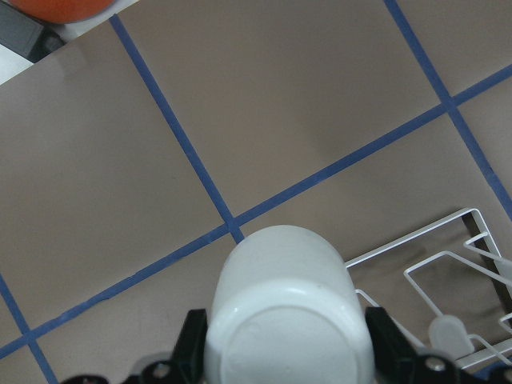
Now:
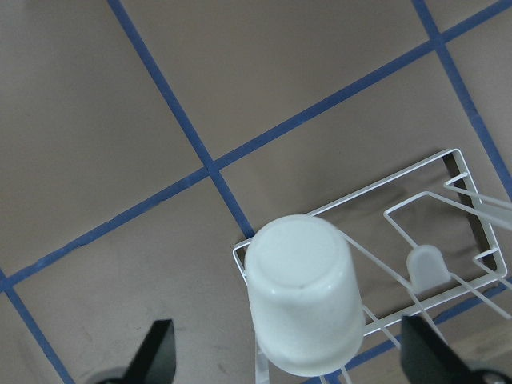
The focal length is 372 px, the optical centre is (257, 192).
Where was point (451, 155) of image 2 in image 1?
[470, 215]
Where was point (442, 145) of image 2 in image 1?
[460, 204]
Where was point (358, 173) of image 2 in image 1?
[376, 231]
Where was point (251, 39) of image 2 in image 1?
[271, 105]
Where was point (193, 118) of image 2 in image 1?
[215, 177]
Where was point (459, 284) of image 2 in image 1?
[484, 347]
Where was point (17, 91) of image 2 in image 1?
[53, 152]
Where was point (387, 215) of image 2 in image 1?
[407, 274]
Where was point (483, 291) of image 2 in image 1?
[509, 356]
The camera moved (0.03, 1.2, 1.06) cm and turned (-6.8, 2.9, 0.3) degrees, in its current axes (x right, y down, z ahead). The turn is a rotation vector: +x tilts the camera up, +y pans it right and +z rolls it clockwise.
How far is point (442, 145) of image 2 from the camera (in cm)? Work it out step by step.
In image 1: (460, 204)
Lens distortion: small
Corrected for the turn = (460, 204) rotated by (6.8, -2.9, -0.3) degrees = (437, 159)
Disparity in y = 159 - 145 = 14 px
Pixels from centre = 159 - 192 = -33 px
Depth = (focal length * move down - pixels from centre * move ahead) / disparity = (372 * 1.2 - (-33) * 1.06) / 14 = (446.4 - (-34.98)) / 14 = 481.38 / 14 = 34.4 cm
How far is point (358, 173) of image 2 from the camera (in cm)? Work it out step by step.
In image 1: (376, 231)
Lens distortion: small
Corrected for the turn = (376, 231) rotated by (6.8, -2.9, -0.3) degrees = (355, 186)
Disparity in y = 186 - 173 = 13 px
Pixels from centre = 186 - 192 = -6 px
Depth = (focal length * move down - pixels from centre * move ahead) / disparity = (372 * 1.2 - (-6) * 1.06) / 13 = (446.4 - (-6.36)) / 13 = 452.76 / 13 = 34.8 cm
